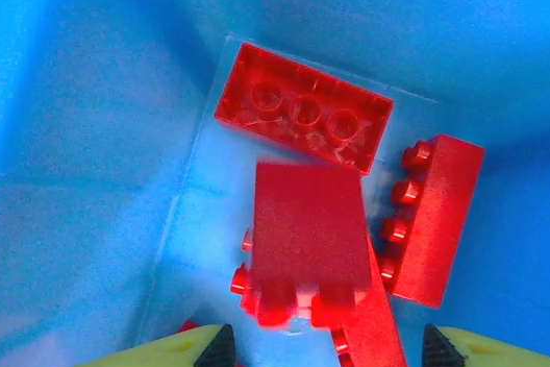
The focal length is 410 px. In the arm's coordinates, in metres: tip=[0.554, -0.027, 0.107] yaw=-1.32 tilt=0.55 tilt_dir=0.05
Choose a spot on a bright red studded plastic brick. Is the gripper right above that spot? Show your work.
Bright red studded plastic brick: at (367, 343)
Spot straight below the gripper: (322, 328)
Offset right in the picture ~ 0.021 m
Offset up in the picture ~ -0.017 m
Picture right, in the arm's axes = (cos(yaw), sin(yaw)) = (cos(-1.32), sin(-1.32)) = (0.248, -0.969)
Picture up, in the arm's axes = (-sin(yaw), cos(yaw)) = (0.969, 0.248)
Move = offset right * picture right + offset up * picture up = 0.021 * (0.248, -0.969) + (-0.017) * (0.969, 0.248) = (-0.011, -0.025) m
New position = tip + move = (0.554, -0.027) + (-0.011, -0.025) = (0.543, -0.052) m
Distance to move = sqrt((-0.011)**2 + (-0.025)**2) = 0.027 m
Lined up (within 0.02 m)? 0.027 >= 0.02, so no
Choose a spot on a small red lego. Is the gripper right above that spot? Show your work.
Small red lego: at (308, 271)
Spot straight below the gripper: (322, 328)
Offset right in the picture ~ -0.003 m
Offset up in the picture ~ 0.015 m
Picture right, in the arm's axes = (cos(yaw), sin(yaw)) = (cos(-1.32), sin(-1.32)) = (0.248, -0.969)
Picture up, in the arm's axes = (-sin(yaw), cos(yaw)) = (0.969, 0.248)
Move = offset right * picture right + offset up * picture up = -0.003 * (0.248, -0.969) + 0.015 * (0.969, 0.248) = (0.014, 0.007) m
New position = tip + move = (0.554, -0.027) + (0.014, 0.007) = (0.568, -0.020) m
Distance to move = sqrt(0.014**2 + 0.007**2) = 0.016 m
Lined up (within 0.02 m)? 0.016 < 0.02, so yes
